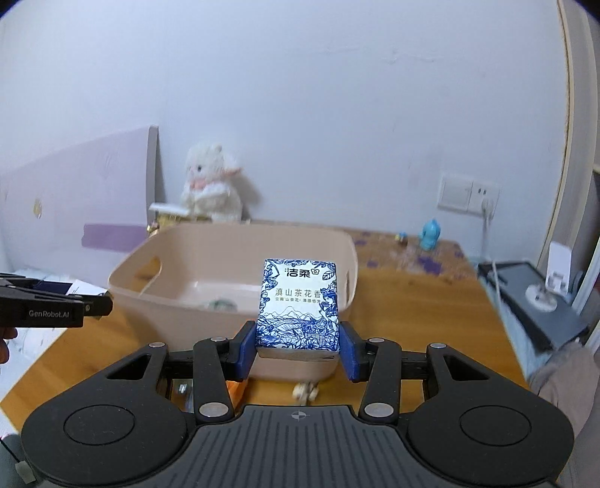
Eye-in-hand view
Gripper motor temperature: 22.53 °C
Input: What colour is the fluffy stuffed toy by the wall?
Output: White
Input: Depth ordering question: the blue-patterned tissue pack at column 297, row 306 in front of the spot at column 162, row 99 relative to the camera?
Output: Yes
Input: Say which is nearer to the lens: the spot at column 178, row 277 or the spot at column 208, row 388.
Output: The spot at column 208, row 388
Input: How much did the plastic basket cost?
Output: I can't tell its price from the photo.
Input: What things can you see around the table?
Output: A plastic basket, a small patterned pack, a plush toy, a wall socket and gripper jaws
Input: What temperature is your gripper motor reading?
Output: My gripper motor reads 22.53 °C.
